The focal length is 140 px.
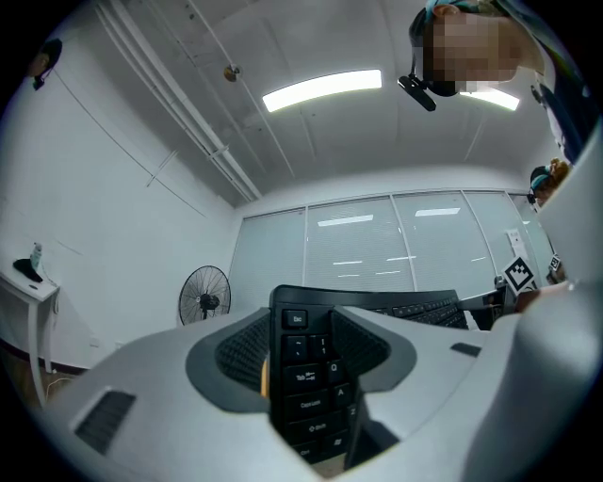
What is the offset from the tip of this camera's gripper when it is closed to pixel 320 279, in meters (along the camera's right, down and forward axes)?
(0.170, 0.314, 1.220)

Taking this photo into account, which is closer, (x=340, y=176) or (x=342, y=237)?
(x=342, y=237)

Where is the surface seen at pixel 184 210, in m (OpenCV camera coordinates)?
(-1.206, -0.313, 1.193)

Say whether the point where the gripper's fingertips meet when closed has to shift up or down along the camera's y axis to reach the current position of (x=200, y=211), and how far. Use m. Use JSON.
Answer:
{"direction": "up", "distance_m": 0.392}

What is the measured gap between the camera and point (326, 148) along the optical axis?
1959mm

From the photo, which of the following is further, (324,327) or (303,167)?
(303,167)

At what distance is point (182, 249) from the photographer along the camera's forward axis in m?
1.133

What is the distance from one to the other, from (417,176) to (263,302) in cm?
237.9

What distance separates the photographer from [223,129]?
1436 mm

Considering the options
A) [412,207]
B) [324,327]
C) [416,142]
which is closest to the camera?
[324,327]

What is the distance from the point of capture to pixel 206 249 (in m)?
1.438

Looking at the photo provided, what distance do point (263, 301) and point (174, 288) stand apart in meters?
0.853

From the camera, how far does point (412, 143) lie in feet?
5.375

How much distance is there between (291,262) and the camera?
1.487 m

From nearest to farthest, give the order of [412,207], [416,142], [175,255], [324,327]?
[324,327] < [175,255] < [412,207] < [416,142]

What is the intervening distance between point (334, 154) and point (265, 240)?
1.682 metres

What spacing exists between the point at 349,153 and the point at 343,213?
1122mm

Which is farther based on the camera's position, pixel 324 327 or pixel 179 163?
pixel 179 163

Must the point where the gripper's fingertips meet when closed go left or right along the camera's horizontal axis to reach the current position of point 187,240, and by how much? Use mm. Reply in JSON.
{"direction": "left", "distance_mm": 1163}

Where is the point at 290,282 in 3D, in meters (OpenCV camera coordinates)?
(-0.117, 0.424, 1.395)

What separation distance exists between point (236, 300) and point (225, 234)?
87.4 cm

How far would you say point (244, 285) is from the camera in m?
1.503

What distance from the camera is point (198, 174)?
1.385m

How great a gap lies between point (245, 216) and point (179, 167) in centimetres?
104.4

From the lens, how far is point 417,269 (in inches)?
42.24

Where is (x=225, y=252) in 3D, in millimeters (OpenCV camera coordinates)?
(-1011, 157, 1742)

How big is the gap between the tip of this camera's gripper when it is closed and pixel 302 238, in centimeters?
145.0
